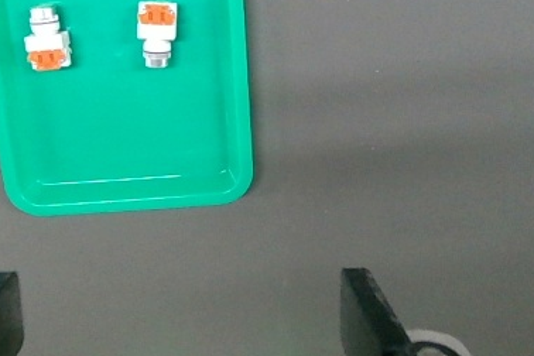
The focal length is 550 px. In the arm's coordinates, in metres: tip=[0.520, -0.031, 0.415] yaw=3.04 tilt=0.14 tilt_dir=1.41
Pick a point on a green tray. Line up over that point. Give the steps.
Green tray: pixel (102, 134)
Spot straight below the gripper: (210, 66)
Offset right in the picture ≈ -0.118 m
Offset up in the picture ≈ -0.072 m
Picture right, in the arm's axes = (cos(yaw), sin(yaw)) = (cos(3.04), sin(3.04)) = (-0.995, 0.101)
Picture up, in the arm's axes = (-sin(yaw), cos(yaw)) = (-0.101, -0.995)
Move = offset right × picture right + offset up × picture up = -0.118 × (-0.995, 0.101) + (-0.072) × (-0.101, -0.995) = (0.125, 0.060) m
Target = tip + move = (0.520, -0.031) + (0.125, 0.060) = (0.645, 0.029) m
Length of the move = √(0.125² + 0.060²) = 0.139 m
Lined up to begin with (within 0.02 m)? 0.139 ≥ 0.02, so no
